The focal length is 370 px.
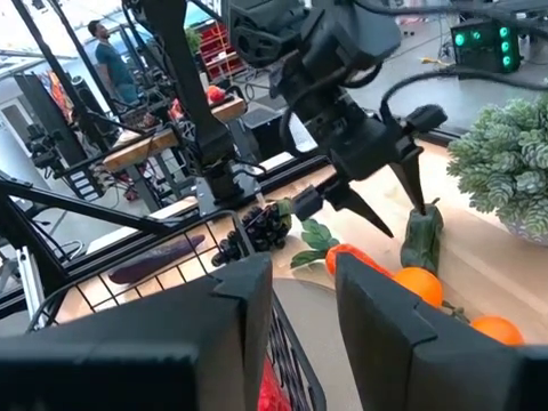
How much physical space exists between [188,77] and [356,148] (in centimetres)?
35.7

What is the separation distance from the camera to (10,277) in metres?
2.909

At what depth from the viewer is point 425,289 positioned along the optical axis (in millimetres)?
273

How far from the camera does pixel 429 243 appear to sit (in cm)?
40.4

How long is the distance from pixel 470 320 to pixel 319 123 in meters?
0.227

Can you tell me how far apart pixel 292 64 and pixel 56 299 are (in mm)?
585

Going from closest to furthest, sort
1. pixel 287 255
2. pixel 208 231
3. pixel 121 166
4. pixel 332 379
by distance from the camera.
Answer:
pixel 332 379 → pixel 287 255 → pixel 208 231 → pixel 121 166

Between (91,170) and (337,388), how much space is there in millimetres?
1990

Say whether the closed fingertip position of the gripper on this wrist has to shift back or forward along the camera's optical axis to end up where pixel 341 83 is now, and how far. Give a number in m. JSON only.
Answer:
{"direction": "forward", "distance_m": 0.246}

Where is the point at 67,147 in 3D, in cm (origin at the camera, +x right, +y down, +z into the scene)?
(-116.1, -32.5, 208.1)

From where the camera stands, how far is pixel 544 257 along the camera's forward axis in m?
0.356

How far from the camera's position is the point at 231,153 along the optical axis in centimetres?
70.9

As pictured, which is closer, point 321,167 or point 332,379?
point 332,379

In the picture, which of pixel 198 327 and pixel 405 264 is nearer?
pixel 198 327

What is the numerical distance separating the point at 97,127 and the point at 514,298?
2.229 m

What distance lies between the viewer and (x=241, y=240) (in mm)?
522

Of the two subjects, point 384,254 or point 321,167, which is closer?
point 384,254

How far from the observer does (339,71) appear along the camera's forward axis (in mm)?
343

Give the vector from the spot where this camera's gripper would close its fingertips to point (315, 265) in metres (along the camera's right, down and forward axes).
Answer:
(0.043, 0.058, 0.369)

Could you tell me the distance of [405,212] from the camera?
1.668 ft

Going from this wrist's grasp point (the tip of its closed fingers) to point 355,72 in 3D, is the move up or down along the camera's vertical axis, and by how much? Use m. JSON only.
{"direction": "up", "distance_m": 0.138}

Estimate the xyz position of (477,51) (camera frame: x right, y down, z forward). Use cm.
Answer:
(176.7, -133.3, 322.7)

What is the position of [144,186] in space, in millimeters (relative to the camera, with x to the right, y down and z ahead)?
(-698, -102, 2001)

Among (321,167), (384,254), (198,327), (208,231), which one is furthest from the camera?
(321,167)

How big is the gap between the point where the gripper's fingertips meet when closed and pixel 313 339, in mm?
288

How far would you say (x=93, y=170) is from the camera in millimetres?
1988

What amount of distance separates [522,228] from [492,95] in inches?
117.30
